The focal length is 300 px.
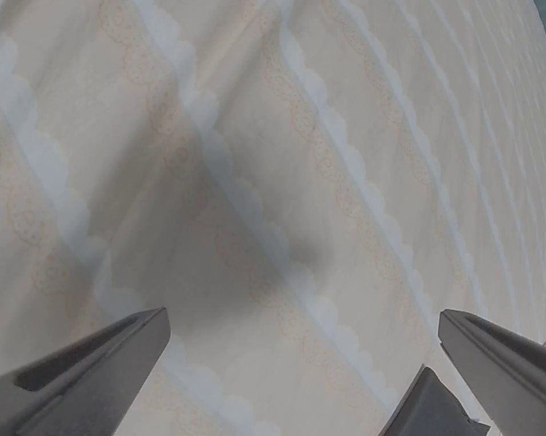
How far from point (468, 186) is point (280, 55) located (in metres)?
0.228

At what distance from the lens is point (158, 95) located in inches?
4.84

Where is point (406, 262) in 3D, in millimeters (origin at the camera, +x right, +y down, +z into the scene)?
(100, 35, 212)

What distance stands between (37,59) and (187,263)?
0.112 meters

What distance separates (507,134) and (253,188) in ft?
1.254

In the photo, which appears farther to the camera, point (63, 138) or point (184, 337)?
point (184, 337)

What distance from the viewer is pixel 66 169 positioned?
10.8cm

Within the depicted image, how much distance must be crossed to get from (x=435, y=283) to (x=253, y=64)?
0.223 metres

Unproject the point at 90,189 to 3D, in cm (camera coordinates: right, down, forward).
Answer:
(-7.5, -1.0, 11.3)

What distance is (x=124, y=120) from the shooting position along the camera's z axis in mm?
117

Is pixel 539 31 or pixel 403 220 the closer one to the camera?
pixel 403 220

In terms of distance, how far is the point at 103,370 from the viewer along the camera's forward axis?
0.065 metres

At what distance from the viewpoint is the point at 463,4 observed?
0.893ft

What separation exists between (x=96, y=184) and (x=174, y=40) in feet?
0.246

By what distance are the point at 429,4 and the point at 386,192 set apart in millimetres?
215

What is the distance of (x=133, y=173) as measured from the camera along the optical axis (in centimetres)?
12.2

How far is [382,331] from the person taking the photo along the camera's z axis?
0.662 feet

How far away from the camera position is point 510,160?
32.6 cm

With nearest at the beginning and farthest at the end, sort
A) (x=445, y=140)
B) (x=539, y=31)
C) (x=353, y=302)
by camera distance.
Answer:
(x=353, y=302)
(x=445, y=140)
(x=539, y=31)

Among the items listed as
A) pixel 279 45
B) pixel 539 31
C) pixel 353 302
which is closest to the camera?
pixel 279 45

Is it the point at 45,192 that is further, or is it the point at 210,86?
the point at 210,86

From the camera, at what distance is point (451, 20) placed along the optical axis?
251mm

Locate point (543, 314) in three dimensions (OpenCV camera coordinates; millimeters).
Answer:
(526, 216, 448)
